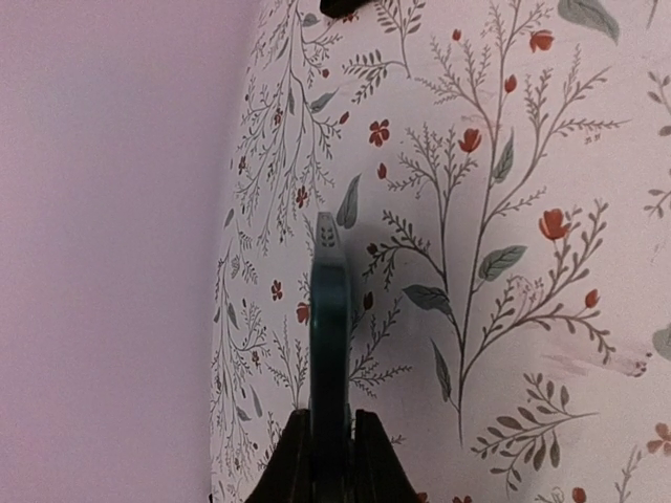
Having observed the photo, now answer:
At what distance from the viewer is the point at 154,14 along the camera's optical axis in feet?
1.038

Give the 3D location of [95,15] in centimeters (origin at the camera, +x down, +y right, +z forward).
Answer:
(-25.5, -26.1, 27.7)

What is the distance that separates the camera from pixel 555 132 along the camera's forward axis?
0.369ft

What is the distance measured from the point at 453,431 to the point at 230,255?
0.276 metres

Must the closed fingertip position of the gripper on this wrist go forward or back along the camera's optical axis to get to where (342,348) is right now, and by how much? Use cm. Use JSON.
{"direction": "back", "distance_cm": 2.9}

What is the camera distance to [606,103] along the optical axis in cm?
9.5

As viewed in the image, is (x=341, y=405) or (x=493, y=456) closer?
(x=341, y=405)

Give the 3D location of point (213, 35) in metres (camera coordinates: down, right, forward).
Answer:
(-0.254, -0.143, 0.362)

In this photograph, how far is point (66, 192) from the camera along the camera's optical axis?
295mm

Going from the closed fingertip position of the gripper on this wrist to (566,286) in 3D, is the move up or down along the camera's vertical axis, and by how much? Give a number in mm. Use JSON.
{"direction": "up", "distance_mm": 38}

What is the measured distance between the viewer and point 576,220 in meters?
0.106

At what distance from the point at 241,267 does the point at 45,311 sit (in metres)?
0.227

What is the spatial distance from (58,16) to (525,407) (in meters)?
0.504

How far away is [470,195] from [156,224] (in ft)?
1.082

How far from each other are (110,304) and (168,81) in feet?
0.835

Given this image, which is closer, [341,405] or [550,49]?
[341,405]

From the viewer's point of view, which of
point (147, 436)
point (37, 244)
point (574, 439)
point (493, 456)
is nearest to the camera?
point (574, 439)

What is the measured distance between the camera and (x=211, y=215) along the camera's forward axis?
1.290 feet

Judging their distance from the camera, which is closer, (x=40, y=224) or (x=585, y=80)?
(x=585, y=80)

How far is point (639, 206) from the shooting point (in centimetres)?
8.7

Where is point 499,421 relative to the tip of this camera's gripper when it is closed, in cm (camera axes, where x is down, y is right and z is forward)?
(1.9, 6.7, 2.8)

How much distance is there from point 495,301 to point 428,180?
0.210 feet

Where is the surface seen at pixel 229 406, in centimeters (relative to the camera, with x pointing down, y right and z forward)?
(16.7, -10.8, 33.9)

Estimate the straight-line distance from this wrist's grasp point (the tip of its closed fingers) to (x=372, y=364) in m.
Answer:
0.092

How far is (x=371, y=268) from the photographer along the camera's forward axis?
0.621 ft

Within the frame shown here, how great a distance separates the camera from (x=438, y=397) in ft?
0.483

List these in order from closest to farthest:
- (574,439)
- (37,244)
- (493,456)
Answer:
(574,439), (493,456), (37,244)
